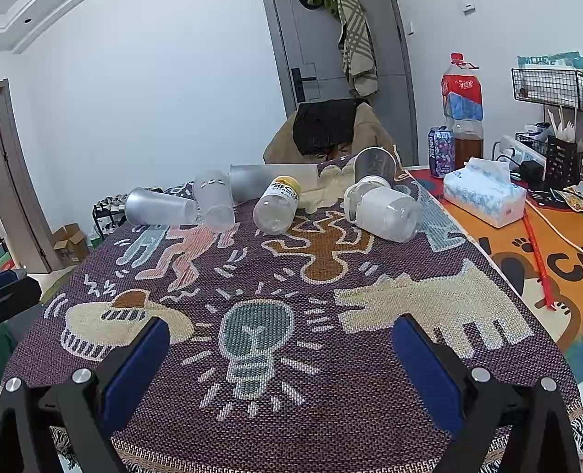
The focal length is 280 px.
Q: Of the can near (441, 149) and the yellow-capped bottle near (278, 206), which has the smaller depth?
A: The yellow-capped bottle
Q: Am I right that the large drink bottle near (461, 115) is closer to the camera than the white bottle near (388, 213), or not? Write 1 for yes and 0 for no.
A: 0
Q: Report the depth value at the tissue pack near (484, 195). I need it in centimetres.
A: Approx. 36.3 centimetres
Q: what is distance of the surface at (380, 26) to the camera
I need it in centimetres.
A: Approx. 141.2 centimetres
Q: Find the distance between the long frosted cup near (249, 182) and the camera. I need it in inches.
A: Approx. 22.9 inches
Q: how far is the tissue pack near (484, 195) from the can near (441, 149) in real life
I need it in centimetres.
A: Approx. 21.2 centimetres
